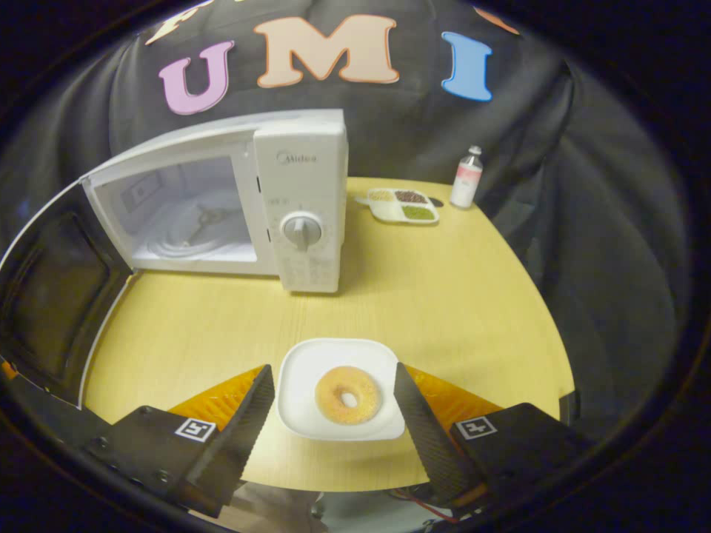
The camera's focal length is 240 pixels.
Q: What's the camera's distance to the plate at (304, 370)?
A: 25.1 centimetres.
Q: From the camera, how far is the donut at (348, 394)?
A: 22.5 centimetres.
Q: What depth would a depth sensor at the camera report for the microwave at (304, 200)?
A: 21.9 centimetres.
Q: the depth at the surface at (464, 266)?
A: 40.4 centimetres.
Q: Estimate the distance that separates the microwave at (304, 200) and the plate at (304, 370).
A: 21.7 centimetres.
